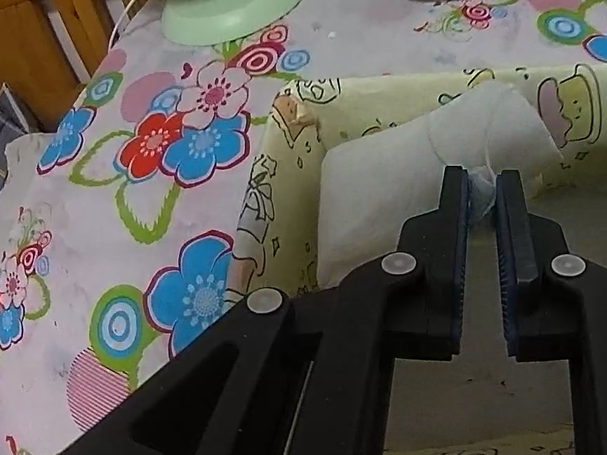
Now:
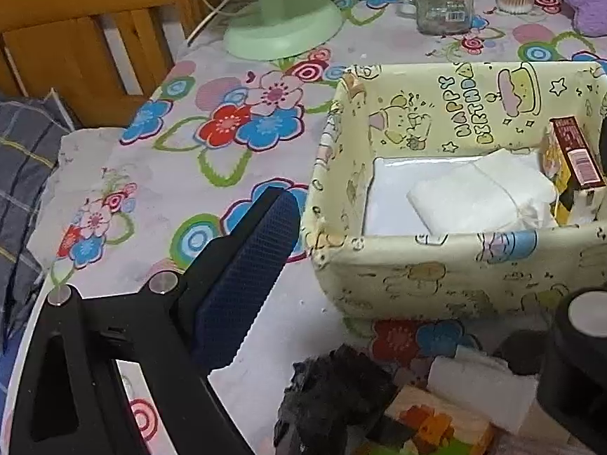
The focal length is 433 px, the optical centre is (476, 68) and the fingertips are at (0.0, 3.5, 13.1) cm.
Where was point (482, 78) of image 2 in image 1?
[512, 94]
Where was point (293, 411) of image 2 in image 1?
out of view
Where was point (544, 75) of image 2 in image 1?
out of view
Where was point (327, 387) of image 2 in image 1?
out of view
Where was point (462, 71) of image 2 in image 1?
[478, 83]
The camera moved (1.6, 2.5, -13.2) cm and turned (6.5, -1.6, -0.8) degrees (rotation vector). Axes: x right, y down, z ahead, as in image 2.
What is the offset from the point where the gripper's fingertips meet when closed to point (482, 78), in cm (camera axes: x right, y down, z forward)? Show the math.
In image 1: (512, 94)
Lens distortion: small
Corrected for the turn = (512, 94) rotated by (-6.5, 1.6, 0.8) degrees = (524, 145)
Disparity in y = 145 - 78 = 67 px
Pixels from centre = 145 - 68 = 77 px
Depth = (focal length × move down - pixels from centre × move ahead) / disparity = (433 × 2.5 - 77 × (-13.2)) / 67 = (1082.5 - (-1016.4)) / 67 = 2098.9 / 67 = 31.3 cm
Right of the camera = (x - centre x) × depth / focal length = (482 - 476) × 31.3 / 433 = 0.4 cm
Down from the camera = (y - centre y) × depth / focal length = (78 - 68) × 31.3 / 433 = 0.7 cm
Offset = (right, down, depth) - fingertips = (0.4, 0.7, 31.3) - (0.0, 3.5, 13.1) = (0.4, -2.8, 18.2) cm
Between the fingers? no
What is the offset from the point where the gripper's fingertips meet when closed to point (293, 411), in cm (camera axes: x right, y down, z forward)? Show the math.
In image 1: out of view, so can't triangulate
Estimated depth ≈ 15.5 cm
Right of the camera ≈ -9.4 cm
Down from the camera ≈ 17.6 cm
Offset = (right, down, depth) - fingertips = (-9.4, 17.6, 15.5) - (0.0, 3.5, 13.1) = (-9.4, 14.1, 2.4) cm
Between the fingers? no
